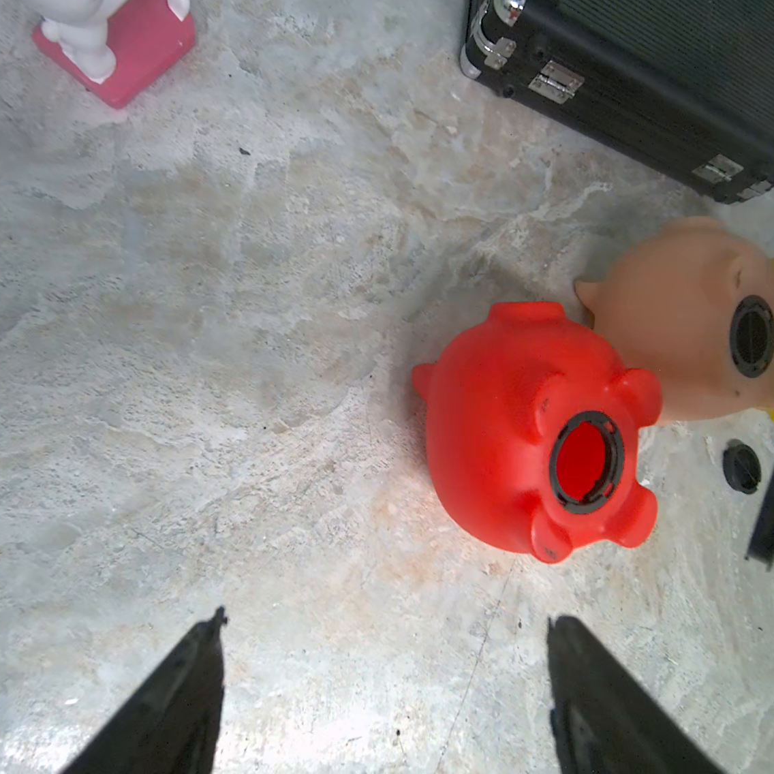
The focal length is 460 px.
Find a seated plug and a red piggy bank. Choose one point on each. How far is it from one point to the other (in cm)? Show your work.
Seated plug: at (752, 334), depth ≈ 26.4 cm
Red piggy bank: at (511, 409), depth ≈ 20.1 cm
Gap in the image plane ≈ 16.1 cm
Depth gap = 26.4 - 20.1 = 6.3 cm
Straight-line distance = √(gap in the image plane² + depth gap²) = √(16.1² + 6.3²) = 17.3 cm
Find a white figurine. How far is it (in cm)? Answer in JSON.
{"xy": [80, 6], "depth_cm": 19.3}
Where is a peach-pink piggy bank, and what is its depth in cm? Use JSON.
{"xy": [675, 324], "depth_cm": 26.1}
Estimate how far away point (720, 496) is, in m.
0.37
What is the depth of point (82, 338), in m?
0.23
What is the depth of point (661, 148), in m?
0.37
